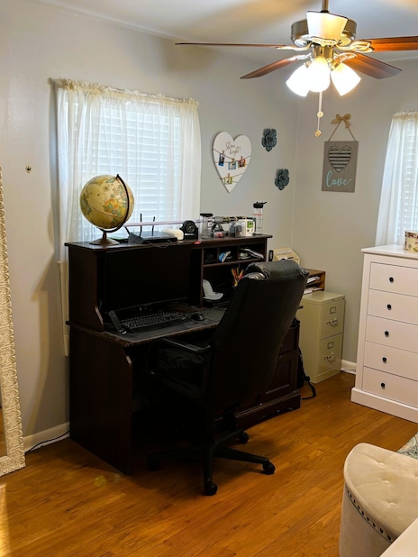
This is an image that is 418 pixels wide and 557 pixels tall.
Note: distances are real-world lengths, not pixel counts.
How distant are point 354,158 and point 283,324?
2.08 metres

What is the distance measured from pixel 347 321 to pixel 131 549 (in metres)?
2.74

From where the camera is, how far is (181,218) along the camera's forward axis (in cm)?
377

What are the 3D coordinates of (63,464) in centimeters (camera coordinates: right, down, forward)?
(-80, 102, 300)

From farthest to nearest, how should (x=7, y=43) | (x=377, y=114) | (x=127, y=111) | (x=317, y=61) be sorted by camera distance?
(x=377, y=114)
(x=127, y=111)
(x=7, y=43)
(x=317, y=61)

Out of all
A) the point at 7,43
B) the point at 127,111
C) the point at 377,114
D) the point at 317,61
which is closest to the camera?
the point at 317,61

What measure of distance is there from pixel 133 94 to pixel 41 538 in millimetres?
2473

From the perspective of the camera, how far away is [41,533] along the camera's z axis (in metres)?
2.42

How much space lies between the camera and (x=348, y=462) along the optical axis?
226 cm

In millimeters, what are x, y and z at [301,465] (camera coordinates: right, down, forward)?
(515, 1043, 3051)

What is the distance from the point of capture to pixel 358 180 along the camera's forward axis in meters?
4.33

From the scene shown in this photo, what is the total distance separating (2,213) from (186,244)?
3.49 ft

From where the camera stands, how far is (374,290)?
3803 mm

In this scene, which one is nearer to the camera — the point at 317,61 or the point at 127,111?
the point at 317,61

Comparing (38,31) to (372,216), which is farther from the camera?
(372,216)

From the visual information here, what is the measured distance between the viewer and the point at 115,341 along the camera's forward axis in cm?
283

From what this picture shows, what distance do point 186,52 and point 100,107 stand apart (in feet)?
2.75

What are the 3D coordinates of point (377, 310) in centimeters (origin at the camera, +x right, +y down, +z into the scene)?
(118, 22, 380)

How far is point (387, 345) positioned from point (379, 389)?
0.33 metres

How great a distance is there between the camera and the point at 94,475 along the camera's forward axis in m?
2.90

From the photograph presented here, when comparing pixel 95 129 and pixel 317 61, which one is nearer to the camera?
pixel 317 61

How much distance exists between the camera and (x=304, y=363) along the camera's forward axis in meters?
4.30

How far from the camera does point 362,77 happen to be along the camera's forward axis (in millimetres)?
4179
